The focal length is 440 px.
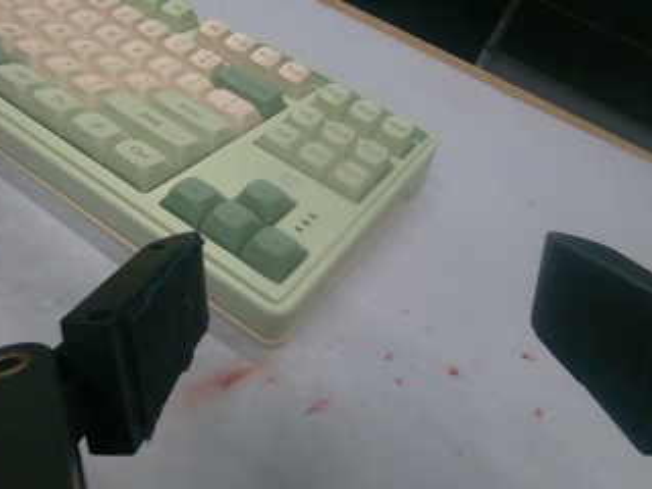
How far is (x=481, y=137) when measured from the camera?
0.333 m

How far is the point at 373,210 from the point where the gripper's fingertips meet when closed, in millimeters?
87

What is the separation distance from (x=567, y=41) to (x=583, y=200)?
4.442 feet

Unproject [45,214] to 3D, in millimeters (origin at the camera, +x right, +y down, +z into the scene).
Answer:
(-113, -12, 180)

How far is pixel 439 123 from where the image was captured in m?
0.332

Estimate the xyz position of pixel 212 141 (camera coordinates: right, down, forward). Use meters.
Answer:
(-0.050, -0.046, 0.197)

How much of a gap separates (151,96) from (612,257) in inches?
7.89

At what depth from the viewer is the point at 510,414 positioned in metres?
0.172

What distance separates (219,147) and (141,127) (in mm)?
33

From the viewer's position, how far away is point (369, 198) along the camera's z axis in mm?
199

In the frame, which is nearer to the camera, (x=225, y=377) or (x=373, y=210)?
(x=225, y=377)

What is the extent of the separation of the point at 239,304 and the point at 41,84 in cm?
13.4

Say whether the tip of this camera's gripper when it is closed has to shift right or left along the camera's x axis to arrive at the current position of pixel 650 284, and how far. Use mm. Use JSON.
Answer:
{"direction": "right", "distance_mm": 43}

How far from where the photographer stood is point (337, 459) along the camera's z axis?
143 millimetres

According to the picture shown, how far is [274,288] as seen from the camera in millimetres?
157

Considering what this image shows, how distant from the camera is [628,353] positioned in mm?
73

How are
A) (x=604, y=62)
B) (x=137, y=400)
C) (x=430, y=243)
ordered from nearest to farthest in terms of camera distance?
1. (x=137, y=400)
2. (x=430, y=243)
3. (x=604, y=62)

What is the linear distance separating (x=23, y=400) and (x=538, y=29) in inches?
65.94

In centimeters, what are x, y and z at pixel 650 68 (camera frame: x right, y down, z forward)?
(97.7, -53.0, 129.9)

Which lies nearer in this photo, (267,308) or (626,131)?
(267,308)

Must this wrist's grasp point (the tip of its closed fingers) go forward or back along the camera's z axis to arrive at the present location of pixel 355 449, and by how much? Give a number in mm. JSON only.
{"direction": "forward", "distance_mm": 35}

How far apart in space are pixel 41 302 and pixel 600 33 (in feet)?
5.340

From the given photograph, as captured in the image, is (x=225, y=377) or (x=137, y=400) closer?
(x=137, y=400)

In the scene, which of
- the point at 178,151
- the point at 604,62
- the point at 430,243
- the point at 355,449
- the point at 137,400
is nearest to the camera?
the point at 137,400

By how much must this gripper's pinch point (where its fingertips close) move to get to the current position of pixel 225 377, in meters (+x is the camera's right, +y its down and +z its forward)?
(-0.046, 0.039, 0.041)

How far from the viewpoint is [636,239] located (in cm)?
29.3

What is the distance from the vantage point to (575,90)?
4.693 feet
